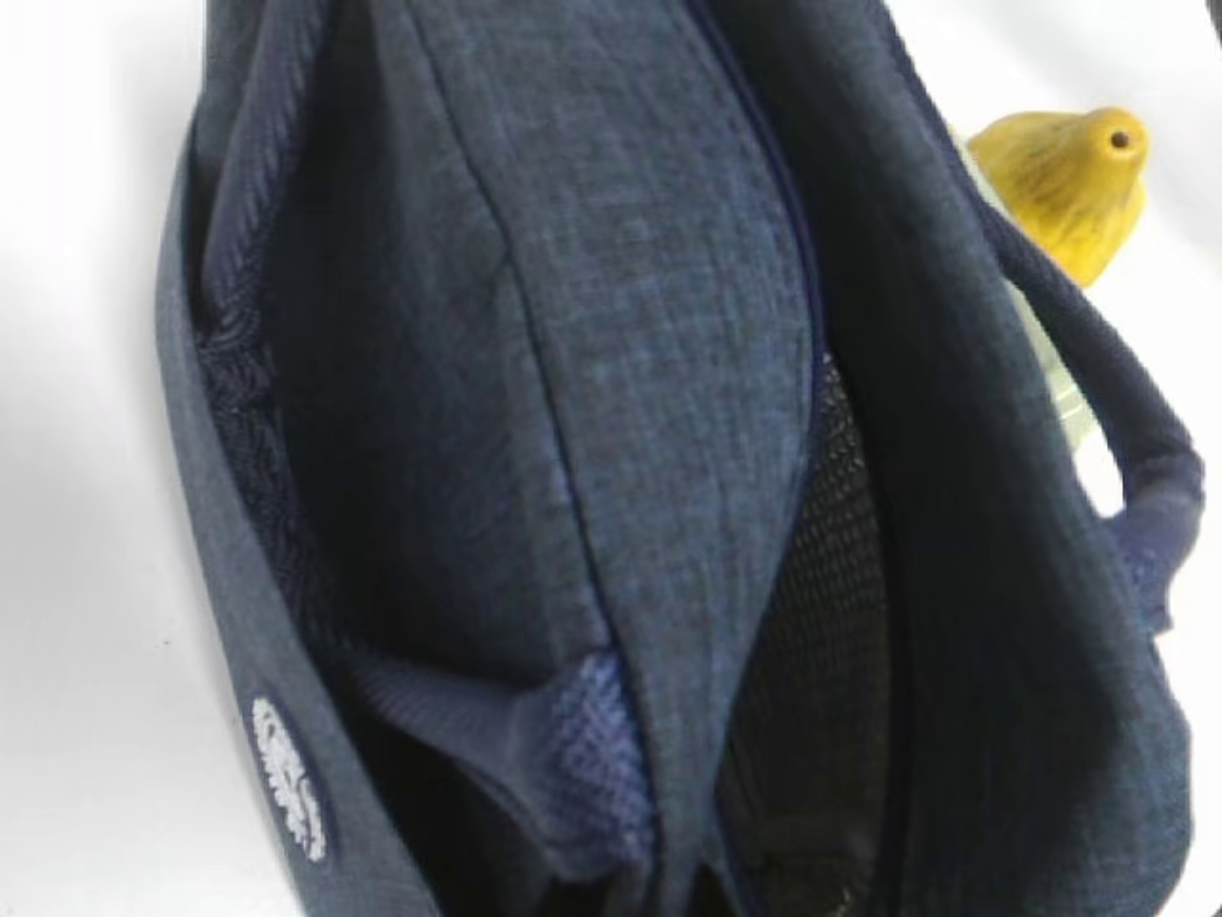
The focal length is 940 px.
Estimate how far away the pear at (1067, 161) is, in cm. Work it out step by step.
True span ≈ 5.7 cm
Opposite edges: (1019, 113), (1134, 228)
Apparent span = √((1134 − 1019)² + (228 − 113)²) = 163 px
Depth = focal length × true span ÷ apparent span = 940 × 5.7 ÷ 163 = 32.9 cm
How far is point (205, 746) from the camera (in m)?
0.286
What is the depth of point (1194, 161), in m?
0.457
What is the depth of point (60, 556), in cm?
28.9
